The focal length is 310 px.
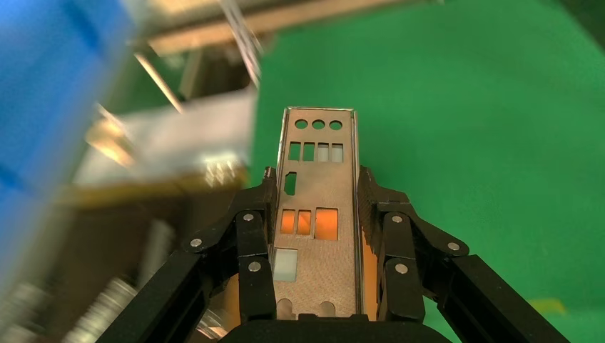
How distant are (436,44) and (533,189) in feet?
1.030

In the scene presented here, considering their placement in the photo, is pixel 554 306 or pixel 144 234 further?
pixel 144 234

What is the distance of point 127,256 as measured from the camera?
50.2 cm

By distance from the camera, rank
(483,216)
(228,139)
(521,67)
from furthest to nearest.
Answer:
(228,139)
(521,67)
(483,216)

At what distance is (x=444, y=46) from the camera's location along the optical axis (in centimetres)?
56.1

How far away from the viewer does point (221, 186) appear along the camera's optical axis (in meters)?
0.551

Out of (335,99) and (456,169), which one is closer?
(456,169)

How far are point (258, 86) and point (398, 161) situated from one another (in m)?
0.299

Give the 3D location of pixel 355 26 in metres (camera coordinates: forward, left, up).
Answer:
(0.631, -0.107, 0.303)

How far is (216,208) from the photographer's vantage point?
0.528 m

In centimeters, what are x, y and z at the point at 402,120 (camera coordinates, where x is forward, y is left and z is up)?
(48.7, -15.6, 8.6)

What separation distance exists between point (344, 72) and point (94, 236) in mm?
533

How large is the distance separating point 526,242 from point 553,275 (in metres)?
0.041

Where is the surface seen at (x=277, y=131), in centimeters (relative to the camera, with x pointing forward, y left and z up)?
(51.7, 4.3, 7.3)

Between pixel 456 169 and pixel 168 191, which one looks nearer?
pixel 456 169

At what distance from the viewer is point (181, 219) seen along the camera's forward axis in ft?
1.724

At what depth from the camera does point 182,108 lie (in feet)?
2.454

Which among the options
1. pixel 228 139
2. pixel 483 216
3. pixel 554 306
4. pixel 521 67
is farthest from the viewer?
pixel 228 139

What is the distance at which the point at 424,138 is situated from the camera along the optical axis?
1.519 ft

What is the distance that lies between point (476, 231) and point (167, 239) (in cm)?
45.6

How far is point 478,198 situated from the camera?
39.9 centimetres

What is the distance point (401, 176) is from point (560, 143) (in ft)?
0.723

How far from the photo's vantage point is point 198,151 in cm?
62.0
